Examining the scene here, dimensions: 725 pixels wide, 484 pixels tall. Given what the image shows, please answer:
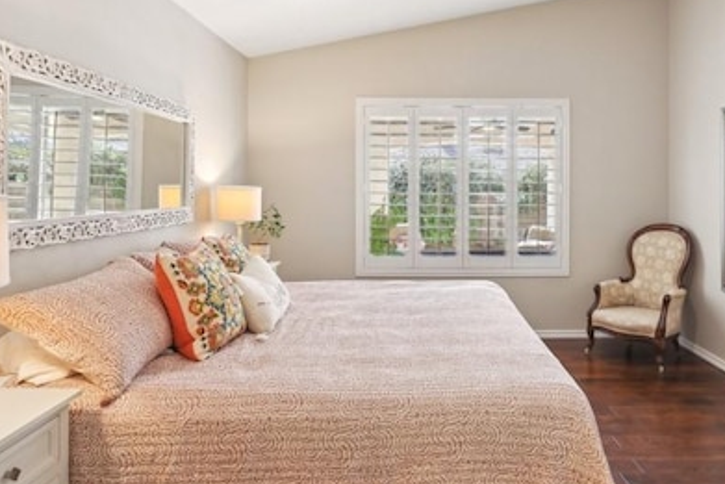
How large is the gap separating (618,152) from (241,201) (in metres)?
3.28

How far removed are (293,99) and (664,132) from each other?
3408 millimetres

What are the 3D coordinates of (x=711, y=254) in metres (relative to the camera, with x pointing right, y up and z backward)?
(2.76, -0.10, -3.95)

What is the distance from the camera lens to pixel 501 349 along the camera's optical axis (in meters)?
2.12

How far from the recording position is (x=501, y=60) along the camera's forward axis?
4636 millimetres

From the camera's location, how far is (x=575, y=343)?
456cm

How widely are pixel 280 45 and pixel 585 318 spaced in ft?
12.0

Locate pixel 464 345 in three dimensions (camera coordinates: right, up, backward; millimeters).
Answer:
(430, -421, -2213)

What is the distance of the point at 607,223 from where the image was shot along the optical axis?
464 centimetres

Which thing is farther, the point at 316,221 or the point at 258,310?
the point at 316,221

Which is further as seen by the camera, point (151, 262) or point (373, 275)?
point (373, 275)

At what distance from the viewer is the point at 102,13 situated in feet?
8.86

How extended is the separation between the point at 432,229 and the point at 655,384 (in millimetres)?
2178

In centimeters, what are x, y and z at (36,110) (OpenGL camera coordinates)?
(-128, 54, -227)

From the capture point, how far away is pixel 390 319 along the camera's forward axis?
2.74 m

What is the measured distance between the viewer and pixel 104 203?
109 inches

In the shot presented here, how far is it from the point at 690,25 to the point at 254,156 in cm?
398

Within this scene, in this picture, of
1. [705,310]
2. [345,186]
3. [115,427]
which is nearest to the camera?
[115,427]

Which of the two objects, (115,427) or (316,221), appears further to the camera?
(316,221)

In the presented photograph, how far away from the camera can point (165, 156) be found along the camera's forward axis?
3418 mm

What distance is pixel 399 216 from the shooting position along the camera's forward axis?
4893 mm

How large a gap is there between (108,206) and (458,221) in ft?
9.61

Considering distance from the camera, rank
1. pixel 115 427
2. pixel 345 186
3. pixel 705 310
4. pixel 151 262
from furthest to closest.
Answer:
pixel 345 186
pixel 705 310
pixel 151 262
pixel 115 427
